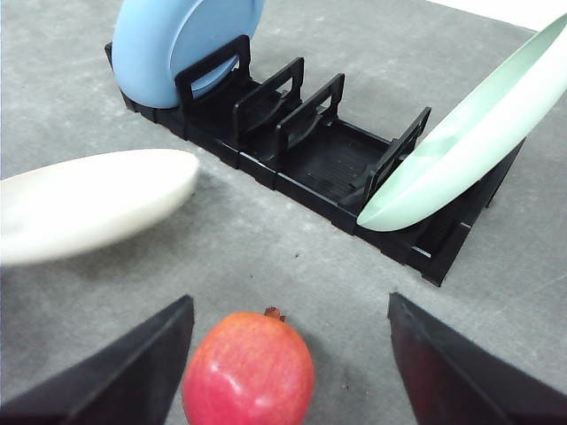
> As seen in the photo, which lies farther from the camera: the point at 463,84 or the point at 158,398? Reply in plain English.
The more distant is the point at 463,84.
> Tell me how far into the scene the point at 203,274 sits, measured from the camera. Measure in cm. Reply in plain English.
It's about 33.8 centimetres away.
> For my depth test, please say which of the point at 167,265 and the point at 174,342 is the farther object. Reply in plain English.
The point at 167,265 is the farther one.
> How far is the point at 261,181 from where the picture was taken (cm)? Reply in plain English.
40.1 centimetres, roughly.
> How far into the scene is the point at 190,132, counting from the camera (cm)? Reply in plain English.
About 43.4 centimetres.
